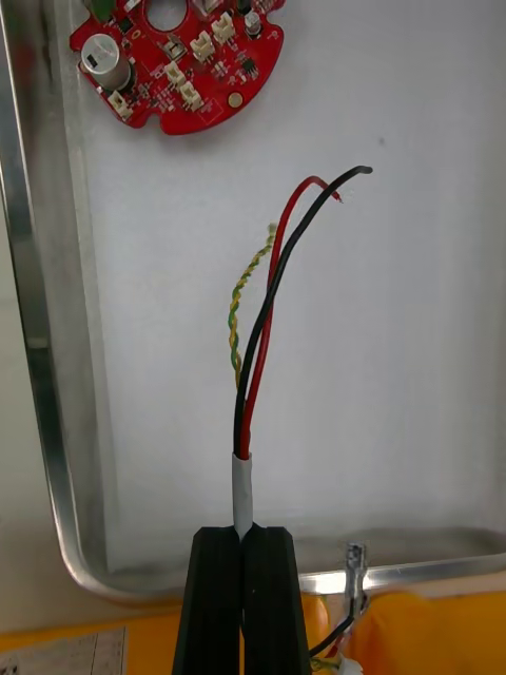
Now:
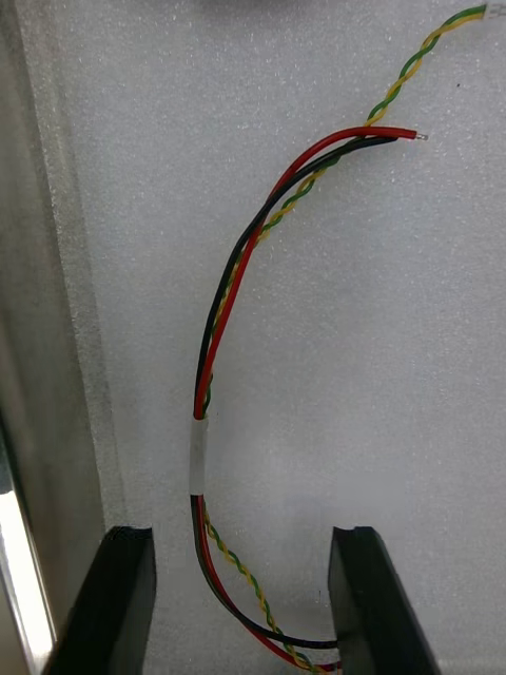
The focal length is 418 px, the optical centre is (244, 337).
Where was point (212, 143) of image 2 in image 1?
[167, 214]
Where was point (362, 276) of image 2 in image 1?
[246, 285]
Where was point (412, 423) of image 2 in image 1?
[277, 367]
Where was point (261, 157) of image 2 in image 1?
[193, 222]
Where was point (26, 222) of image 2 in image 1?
[65, 251]
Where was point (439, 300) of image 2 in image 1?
[287, 298]
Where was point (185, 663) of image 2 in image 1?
[145, 531]
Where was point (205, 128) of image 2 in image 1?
[164, 206]
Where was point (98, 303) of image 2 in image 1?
[101, 297]
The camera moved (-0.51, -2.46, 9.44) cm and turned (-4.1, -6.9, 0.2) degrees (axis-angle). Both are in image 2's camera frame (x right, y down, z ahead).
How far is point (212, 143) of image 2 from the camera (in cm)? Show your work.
Match in image 1: (167, 214)
Lens distortion: small
Corrected for the turn = (167, 214) rotated by (4.1, 6.9, -0.2) degrees = (216, 183)
Parallax in y = 183 - 143 = 40 px
Pixels from centre = 183 - 337 = -154 px
Depth = (focal length × move down - pixels from centre × move ahead) / parallax = (418 × (-2.46) - (-154) × 9.44) / 40 = (-1028.28 - (-1453.76)) / 40 = 425.48 / 40 = 10.6 cm
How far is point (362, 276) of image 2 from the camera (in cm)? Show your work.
Match in image 1: (246, 285)
Lens distortion: small
Corrected for the turn = (246, 285) rotated by (4.1, 6.9, -0.2) degrees = (297, 254)
Parallax in x = 297 - 362 = -65 px
Pixels from centre = 297 - 244 = 53 px
Depth = (focal length × move right - pixels from centre × move ahead) / parallax = (418 × (-0.51) - 53 × 9.44) / (-65) = (-213.18 - 500.32) / (-65) = -713.5 / (-65) = 11.0 cm
